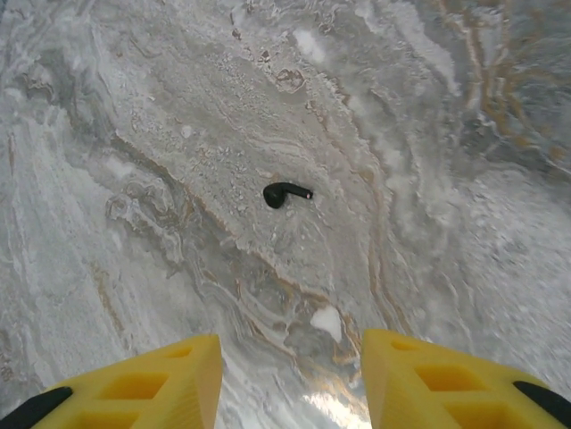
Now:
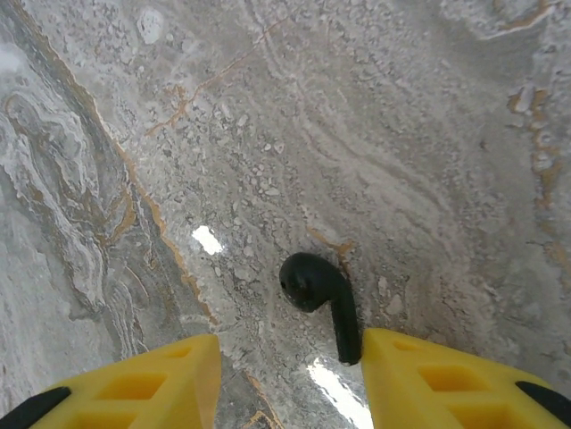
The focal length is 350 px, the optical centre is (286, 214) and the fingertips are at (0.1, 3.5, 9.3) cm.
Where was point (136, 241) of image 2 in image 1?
[194, 219]
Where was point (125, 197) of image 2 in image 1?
[186, 202]
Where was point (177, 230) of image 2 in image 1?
[211, 204]
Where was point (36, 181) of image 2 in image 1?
[143, 217]
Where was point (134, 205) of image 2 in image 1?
[191, 203]
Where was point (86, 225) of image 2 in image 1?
[170, 224]
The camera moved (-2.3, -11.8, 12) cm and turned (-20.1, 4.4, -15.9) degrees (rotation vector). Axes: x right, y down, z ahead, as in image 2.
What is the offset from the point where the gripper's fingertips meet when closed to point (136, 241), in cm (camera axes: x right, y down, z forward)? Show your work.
Match in image 1: (194, 219)
Lens distortion: small
With the camera's turn undone = (194, 219) rotated by (20.1, -4.4, 15.9) degrees = (177, 59)
Disparity in y = 59 − 241 = -182 px
Pixels from centre = 59 − 214 = -155 px
Depth = (focal length × move down − pixels from centre × move ahead) ÷ disparity = (350 × (-11.8) − (-155) × 12) ÷ (-182) = (-4130 − (-1860)) ÷ (-182) = -2270 ÷ (-182) = 12.5 cm
Right of the camera = (x − centre x) × depth ÷ focal length = (136 − 286) × 12.5 ÷ 350 = -5.4 cm
Down from the camera = (y − centre y) × depth ÷ focal length = (241 − 214) × 12.5 ÷ 350 = 1.0 cm
Offset = (right, down, depth) − fingertips = (-5.4, 1.0, 12.5) − (0.1, 3.5, 9.3) = (-5.5, -2.5, 3.2) cm
Is that point where the fingertips would close? no
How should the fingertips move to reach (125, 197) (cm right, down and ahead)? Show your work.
Match in image 1: (186, 202)
Lens distortion: small
With the camera's turn undone = (186, 202) rotated by (20.1, -4.4, 15.9) degrees = (172, 36)
Disparity in y = 36 − 197 = -161 px
Pixels from centre = 36 − 214 = -178 px
Depth = (focal length × move down − pixels from centre × move ahead) ÷ disparity = (350 × (-11.8) − (-178) × 12) ÷ (-161) = (-4130 − (-2136)) ÷ (-161) = -1994 ÷ (-161) = 12.4 cm
Right of the camera = (x − centre x) × depth ÷ focal length = (125 − 286) × 12.4 ÷ 350 = -5.7 cm
Down from the camera = (y − centre y) × depth ÷ focal length = (197 − 214) × 12.4 ÷ 350 = -0.6 cm
Offset = (right, down, depth) − fingertips = (-5.7, -0.6, 12.4) − (0.1, 3.5, 9.3) = (-5.8, -4.1, 3.1) cm
Is that point where the fingertips would close? no
